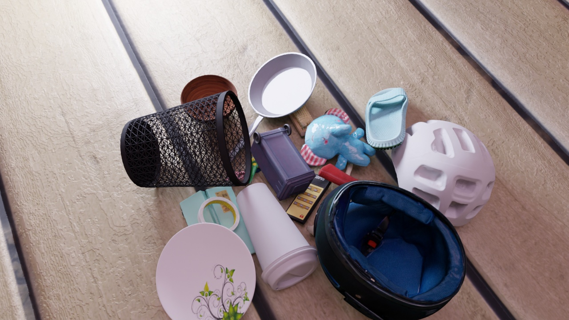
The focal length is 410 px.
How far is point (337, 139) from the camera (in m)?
0.951
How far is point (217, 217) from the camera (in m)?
0.917
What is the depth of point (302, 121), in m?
1.075
